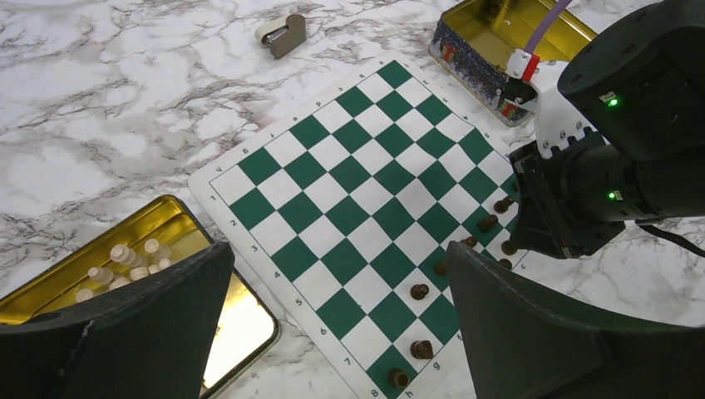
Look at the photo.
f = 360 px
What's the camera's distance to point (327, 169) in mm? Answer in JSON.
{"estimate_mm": 421}
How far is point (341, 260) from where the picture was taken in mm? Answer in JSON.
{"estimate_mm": 381}
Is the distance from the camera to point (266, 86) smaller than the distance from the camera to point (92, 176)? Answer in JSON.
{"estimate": false}
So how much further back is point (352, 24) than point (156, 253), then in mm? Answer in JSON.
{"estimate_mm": 182}
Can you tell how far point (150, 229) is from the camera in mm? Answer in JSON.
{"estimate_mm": 353}
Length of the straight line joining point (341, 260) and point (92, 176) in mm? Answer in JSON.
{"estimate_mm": 288}
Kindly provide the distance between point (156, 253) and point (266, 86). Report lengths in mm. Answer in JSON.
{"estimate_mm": 243}
